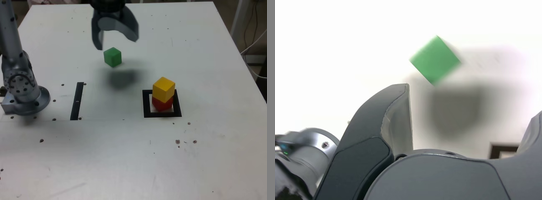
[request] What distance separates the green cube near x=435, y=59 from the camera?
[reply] Around 7.0 inches
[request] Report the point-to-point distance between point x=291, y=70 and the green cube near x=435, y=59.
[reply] Around 8.9 inches
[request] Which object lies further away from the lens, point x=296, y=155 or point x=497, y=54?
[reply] Point x=296, y=155
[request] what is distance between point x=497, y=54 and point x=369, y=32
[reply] Around 6.5 inches
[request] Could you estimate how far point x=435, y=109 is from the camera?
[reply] Around 9.6 inches
